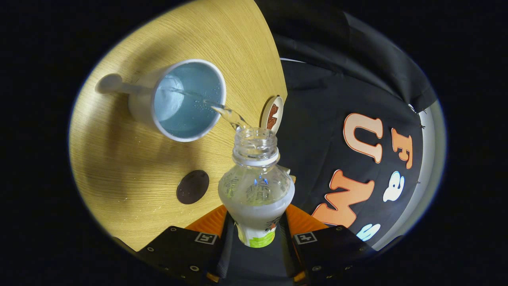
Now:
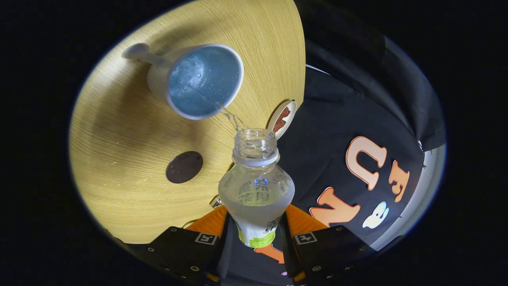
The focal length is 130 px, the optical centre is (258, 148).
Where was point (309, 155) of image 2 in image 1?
[309, 145]
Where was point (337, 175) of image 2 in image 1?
[341, 156]
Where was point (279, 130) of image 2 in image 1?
[272, 127]
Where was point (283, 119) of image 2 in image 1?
[273, 116]
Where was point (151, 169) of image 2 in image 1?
[162, 196]
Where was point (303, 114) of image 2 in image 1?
[291, 106]
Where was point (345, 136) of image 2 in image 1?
[337, 117]
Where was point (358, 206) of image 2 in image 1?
[371, 182]
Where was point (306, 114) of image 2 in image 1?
[293, 105]
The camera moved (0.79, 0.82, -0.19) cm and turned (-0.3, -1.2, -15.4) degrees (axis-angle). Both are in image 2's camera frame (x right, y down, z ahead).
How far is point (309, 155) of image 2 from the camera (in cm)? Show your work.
Same point in image 1: (309, 145)
Lens distortion: small
Without the rotation = (309, 145) rotated by (0.3, 1.2, 15.4) degrees = (311, 158)
Shift in y = 158 - 155 = 3 px, too small to triangulate
Depth ≈ 62.6 cm
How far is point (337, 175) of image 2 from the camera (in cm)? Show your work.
Same point in image 1: (341, 156)
Lens distortion: too large to triangulate
Depth ≈ 55.8 cm
